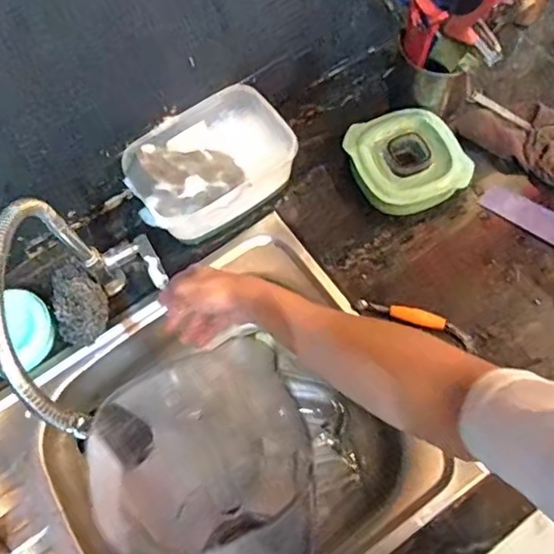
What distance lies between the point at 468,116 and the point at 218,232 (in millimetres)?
376

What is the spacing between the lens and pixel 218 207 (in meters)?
0.667

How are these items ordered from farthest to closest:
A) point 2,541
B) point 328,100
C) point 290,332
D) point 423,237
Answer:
point 328,100 → point 423,237 → point 2,541 → point 290,332

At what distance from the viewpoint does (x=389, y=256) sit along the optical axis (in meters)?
0.714

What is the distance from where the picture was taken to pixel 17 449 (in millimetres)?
635

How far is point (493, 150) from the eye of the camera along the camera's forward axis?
0.766 metres

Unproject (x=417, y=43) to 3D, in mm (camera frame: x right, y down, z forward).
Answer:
(171, -285, 683)

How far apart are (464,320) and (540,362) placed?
0.319ft

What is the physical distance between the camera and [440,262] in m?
0.705

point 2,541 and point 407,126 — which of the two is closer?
point 2,541

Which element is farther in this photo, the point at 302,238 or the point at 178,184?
the point at 302,238

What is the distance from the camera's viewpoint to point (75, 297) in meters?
0.655

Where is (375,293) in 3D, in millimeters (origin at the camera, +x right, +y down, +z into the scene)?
(122, 20, 693)

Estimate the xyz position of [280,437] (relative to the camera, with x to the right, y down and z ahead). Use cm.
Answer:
(0.4, 19.6, 68.6)

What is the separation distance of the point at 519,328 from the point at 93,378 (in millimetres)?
523

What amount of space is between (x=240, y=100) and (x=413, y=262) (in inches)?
12.25

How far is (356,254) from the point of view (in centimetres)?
72.0

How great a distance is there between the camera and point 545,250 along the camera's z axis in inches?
27.81

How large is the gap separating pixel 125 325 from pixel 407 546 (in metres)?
0.410

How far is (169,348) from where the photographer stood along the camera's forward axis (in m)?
0.705

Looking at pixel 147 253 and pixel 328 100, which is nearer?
pixel 147 253

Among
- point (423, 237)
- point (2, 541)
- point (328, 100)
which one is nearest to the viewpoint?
point (2, 541)

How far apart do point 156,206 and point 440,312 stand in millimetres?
366
